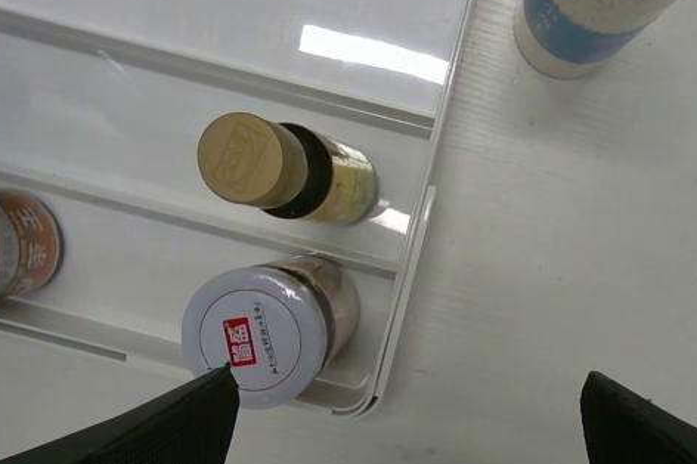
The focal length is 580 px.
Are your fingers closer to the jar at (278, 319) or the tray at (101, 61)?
The jar.

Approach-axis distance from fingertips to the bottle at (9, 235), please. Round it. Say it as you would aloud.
Fourteen centimetres.

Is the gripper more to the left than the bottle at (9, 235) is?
No.

